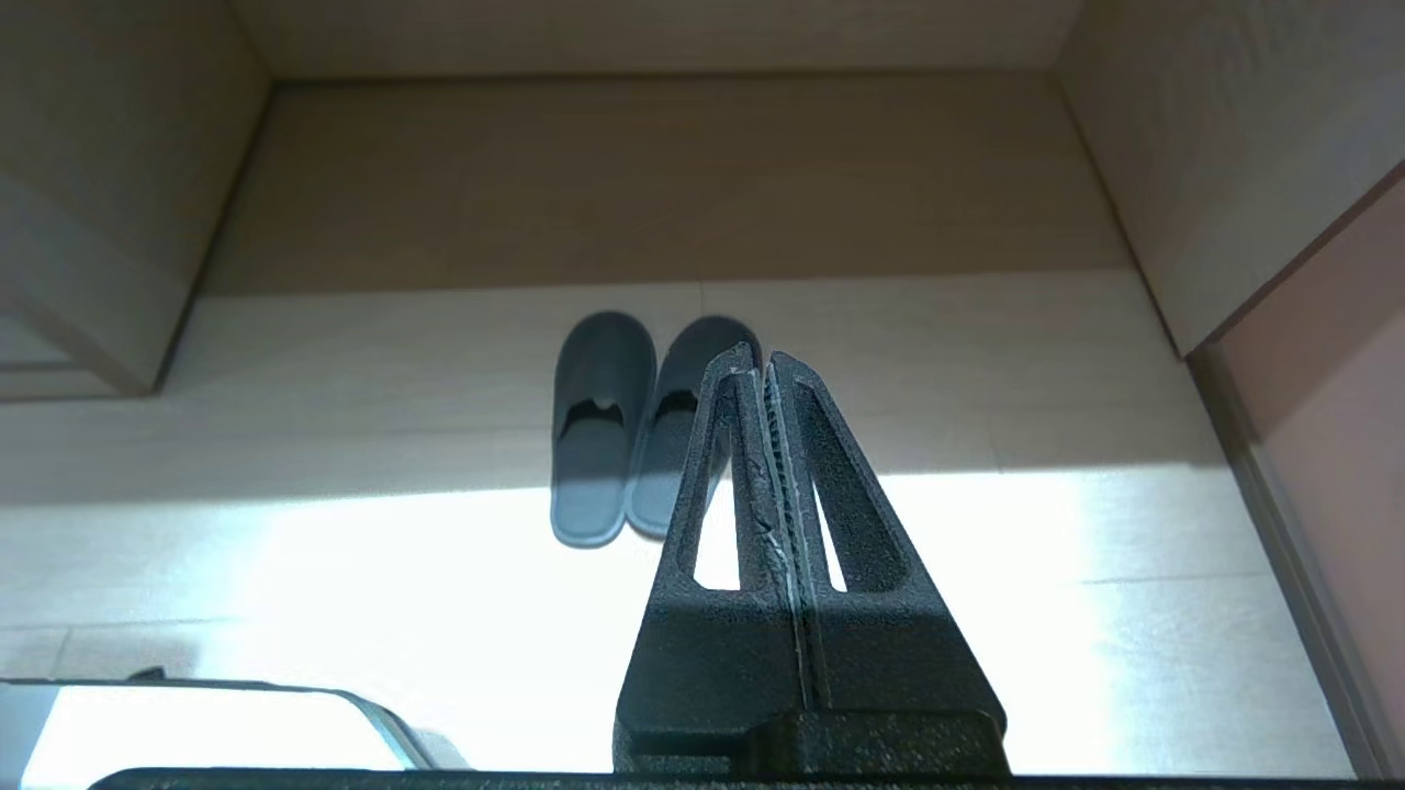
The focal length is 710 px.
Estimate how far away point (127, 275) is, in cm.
73.9
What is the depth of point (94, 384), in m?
0.76
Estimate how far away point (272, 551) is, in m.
0.70
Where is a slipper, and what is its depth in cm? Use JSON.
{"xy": [607, 349], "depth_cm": 77.2}
